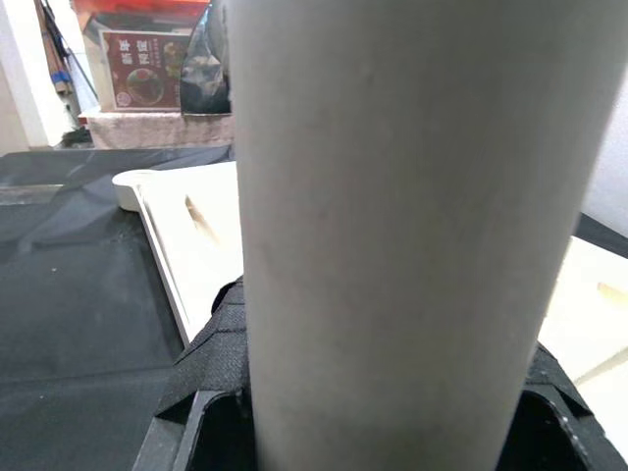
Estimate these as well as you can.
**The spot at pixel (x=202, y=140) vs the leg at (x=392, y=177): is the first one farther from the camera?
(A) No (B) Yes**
B

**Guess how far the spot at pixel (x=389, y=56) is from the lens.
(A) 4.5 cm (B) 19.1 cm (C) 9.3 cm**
A

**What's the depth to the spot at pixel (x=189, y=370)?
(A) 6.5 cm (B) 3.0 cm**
A

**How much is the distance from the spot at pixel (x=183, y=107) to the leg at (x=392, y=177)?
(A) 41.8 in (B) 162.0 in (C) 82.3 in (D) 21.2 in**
A

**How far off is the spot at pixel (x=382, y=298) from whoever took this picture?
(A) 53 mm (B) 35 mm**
A

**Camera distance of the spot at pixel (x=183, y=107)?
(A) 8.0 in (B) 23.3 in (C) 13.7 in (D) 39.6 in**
D

